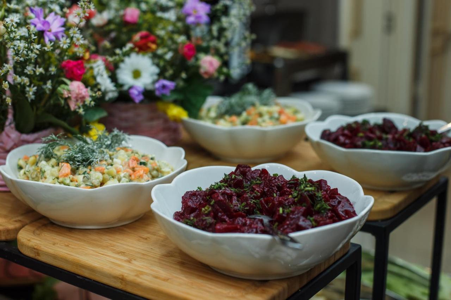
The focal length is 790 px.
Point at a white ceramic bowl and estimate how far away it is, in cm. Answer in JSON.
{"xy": [257, 246], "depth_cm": 90.6}
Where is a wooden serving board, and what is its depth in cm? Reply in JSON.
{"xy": [307, 164], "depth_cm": 140.7}
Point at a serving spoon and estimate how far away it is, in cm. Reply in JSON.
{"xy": [278, 233], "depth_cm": 90.8}
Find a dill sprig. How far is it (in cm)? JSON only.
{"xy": [82, 147], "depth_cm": 114.0}
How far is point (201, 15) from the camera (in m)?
1.481
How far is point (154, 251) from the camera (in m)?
1.052
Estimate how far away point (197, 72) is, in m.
1.495
